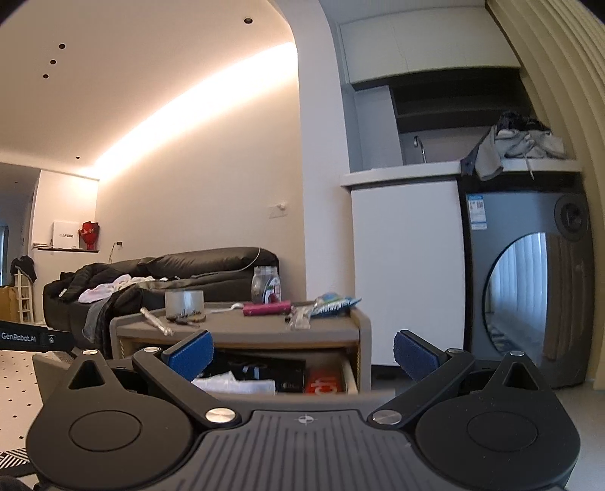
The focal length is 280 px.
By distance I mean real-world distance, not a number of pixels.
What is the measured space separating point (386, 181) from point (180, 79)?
2.791 metres

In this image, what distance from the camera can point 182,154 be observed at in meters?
2.492

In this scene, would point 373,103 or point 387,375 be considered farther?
point 373,103

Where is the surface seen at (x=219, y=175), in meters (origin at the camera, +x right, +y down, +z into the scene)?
(-0.719, -0.794, 2.253)

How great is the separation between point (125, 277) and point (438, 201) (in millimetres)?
2355

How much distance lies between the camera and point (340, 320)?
1.531 feet

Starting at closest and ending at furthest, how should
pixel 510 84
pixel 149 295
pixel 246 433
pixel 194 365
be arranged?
pixel 246 433
pixel 194 365
pixel 149 295
pixel 510 84

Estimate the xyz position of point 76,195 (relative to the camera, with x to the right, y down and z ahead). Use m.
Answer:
(-3.628, -1.174, 3.300)

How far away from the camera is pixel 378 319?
1.105m

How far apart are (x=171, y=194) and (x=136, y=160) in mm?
1062

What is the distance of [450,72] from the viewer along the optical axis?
3.764 feet

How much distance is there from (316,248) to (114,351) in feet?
3.404

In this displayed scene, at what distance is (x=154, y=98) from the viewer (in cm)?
265.1

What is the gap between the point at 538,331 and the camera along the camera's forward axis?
75.4 cm

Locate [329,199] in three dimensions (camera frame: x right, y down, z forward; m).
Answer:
(0.119, -0.325, 1.302)

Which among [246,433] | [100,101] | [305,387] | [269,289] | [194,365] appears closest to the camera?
[246,433]

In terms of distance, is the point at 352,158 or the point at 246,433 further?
the point at 352,158

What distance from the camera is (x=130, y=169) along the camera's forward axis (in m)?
2.993

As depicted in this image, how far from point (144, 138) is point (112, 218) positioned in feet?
3.941

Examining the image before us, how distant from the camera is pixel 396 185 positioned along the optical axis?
1.060 m

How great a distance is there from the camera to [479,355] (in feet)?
2.825

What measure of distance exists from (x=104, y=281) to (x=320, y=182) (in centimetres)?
194.2

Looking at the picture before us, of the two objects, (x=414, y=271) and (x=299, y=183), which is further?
(x=299, y=183)
